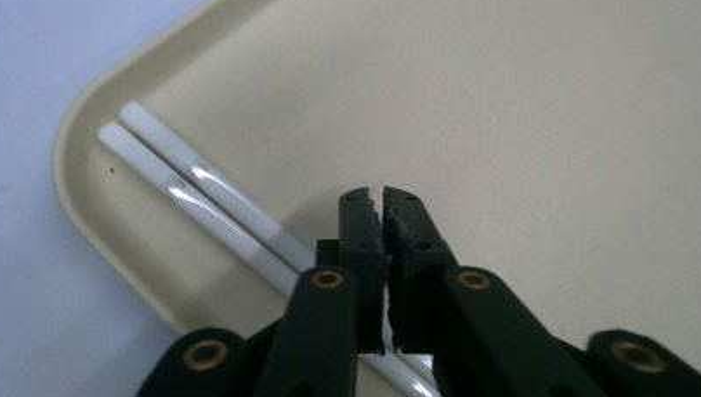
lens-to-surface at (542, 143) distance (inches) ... 6
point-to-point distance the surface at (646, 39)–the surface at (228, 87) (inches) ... 7
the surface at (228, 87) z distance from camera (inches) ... 5
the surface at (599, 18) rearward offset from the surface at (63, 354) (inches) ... 2
